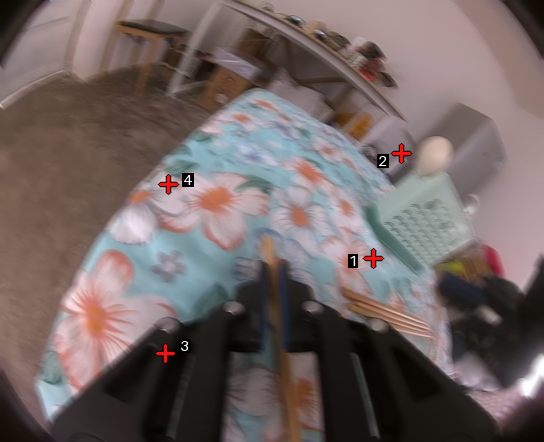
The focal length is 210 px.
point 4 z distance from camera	13.0 centimetres.
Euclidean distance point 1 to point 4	21.4 centimetres.
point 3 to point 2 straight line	261.3 centimetres.
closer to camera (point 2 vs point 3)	Point 3.
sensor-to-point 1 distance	21.3 centimetres.
